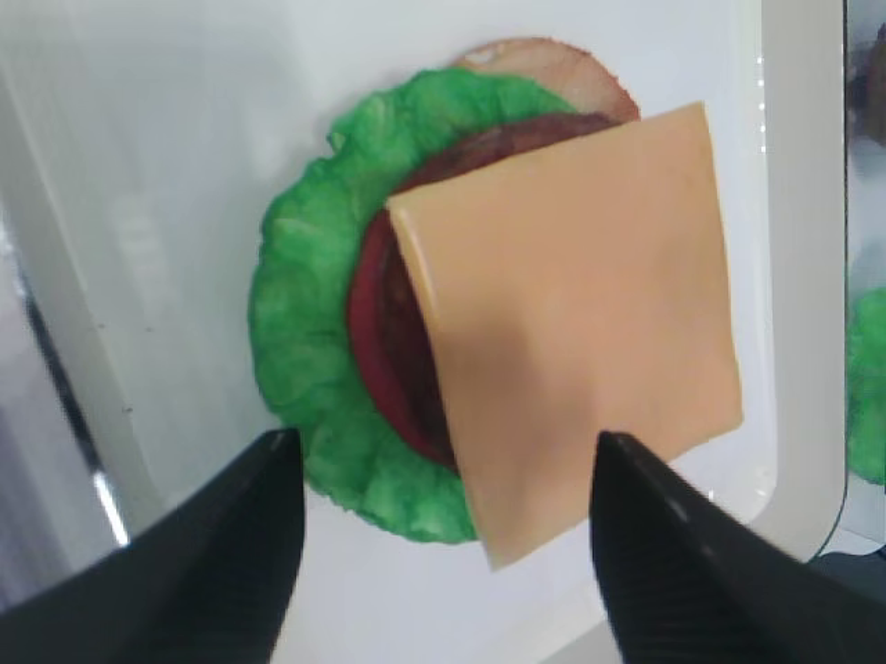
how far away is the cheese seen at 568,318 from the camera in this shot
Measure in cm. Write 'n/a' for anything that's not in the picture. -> About 15.2 cm
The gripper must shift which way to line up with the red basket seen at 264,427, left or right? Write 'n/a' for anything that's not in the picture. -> n/a
